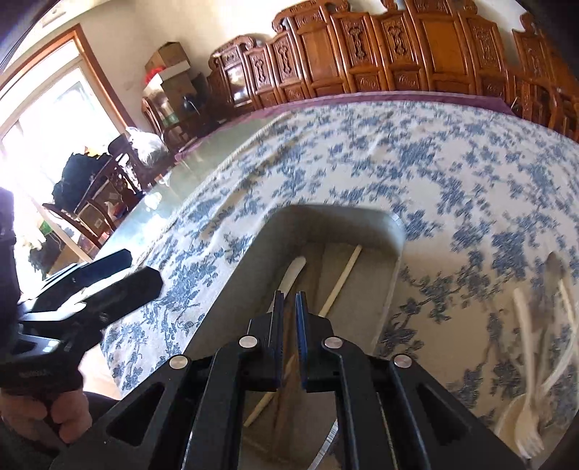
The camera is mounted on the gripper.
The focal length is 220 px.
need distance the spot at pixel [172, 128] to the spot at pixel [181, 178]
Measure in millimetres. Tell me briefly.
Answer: Around 1212 millimeters, point to point.
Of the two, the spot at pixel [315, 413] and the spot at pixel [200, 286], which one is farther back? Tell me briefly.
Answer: The spot at pixel [200, 286] is further.
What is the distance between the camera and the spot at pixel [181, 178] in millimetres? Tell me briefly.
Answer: It's about 604 millimeters away.
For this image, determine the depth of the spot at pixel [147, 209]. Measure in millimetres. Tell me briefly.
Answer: It's about 559 millimeters away.
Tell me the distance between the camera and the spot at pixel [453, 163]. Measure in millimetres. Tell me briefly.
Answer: Approximately 239 millimeters.
